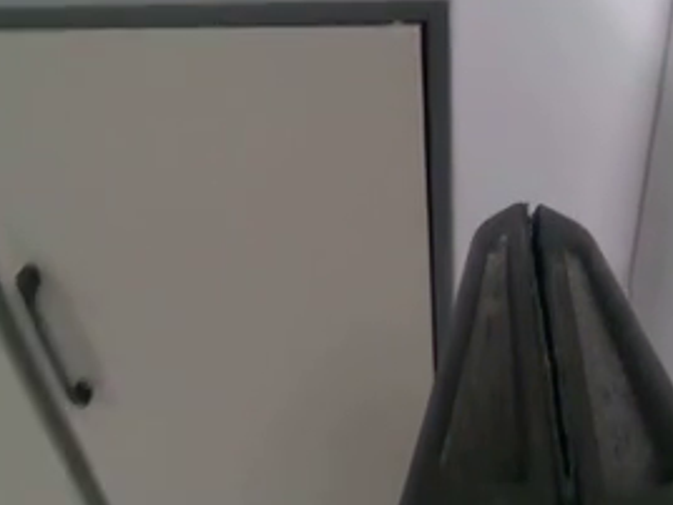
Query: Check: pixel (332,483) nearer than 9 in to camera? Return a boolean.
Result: false
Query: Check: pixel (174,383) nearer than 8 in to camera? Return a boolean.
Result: false
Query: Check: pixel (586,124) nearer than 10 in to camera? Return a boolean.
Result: false
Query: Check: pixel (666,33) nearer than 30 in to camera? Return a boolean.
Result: true
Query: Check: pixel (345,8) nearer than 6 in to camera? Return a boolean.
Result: false
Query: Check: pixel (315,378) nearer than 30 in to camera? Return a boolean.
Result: true
